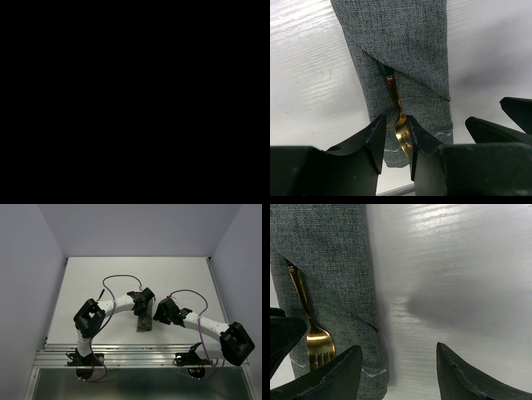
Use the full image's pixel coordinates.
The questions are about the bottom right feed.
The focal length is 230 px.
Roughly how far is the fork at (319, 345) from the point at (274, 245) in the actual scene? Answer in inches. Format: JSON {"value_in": 3.3}
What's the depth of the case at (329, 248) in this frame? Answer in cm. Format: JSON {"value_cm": 16.3}
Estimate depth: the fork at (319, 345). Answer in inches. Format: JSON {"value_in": 7.8}
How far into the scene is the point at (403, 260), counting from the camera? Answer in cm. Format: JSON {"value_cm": 16.7}
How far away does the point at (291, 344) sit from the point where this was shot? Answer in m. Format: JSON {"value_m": 0.165}
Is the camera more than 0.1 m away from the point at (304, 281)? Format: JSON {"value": true}
